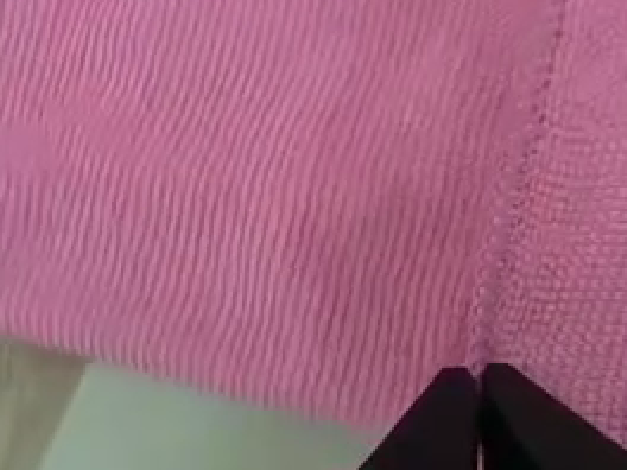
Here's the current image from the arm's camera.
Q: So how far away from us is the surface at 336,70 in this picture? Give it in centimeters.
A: About 13.7 cm.
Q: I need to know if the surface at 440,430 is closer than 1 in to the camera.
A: No
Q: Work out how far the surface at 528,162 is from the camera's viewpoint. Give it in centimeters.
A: It's 12.5 cm away.
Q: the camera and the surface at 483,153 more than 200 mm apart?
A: No
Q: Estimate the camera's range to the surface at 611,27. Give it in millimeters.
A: It's 127 mm away.
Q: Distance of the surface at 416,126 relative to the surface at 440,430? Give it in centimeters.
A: My estimate is 6.4 cm.
